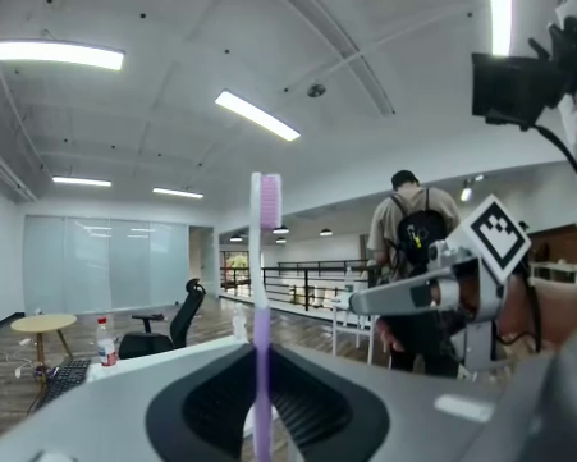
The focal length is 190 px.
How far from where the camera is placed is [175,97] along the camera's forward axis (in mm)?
2330

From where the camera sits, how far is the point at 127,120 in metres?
2.408

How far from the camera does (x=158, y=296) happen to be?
4.049m

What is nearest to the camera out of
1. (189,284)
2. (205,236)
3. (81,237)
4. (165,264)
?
(189,284)

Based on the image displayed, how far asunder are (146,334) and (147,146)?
3.861 meters

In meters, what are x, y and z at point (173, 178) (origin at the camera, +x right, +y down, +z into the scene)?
(-3.075, -1.515, 4.633)

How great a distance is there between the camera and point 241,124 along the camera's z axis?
329.2 centimetres

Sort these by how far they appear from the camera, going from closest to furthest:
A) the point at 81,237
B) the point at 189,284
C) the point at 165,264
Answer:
the point at 189,284
the point at 81,237
the point at 165,264

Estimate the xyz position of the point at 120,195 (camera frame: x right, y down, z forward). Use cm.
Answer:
(-408.1, -101.9, 369.9)

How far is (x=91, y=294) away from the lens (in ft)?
9.284

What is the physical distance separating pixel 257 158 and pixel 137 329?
4374mm

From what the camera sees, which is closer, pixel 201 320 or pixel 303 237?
pixel 201 320

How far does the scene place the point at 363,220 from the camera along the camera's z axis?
16.917 feet

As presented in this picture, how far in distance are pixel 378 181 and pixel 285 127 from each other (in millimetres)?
1650

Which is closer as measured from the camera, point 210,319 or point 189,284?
point 189,284

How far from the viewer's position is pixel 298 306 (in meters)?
3.928

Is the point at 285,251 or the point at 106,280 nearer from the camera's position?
the point at 106,280

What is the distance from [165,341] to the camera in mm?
1387

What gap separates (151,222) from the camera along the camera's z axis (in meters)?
4.252

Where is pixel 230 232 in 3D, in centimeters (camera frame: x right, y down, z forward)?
(-162.5, 1.8, 530.3)

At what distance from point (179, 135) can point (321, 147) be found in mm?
2734

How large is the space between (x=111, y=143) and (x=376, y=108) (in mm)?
4801

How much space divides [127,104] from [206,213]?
372.3 cm
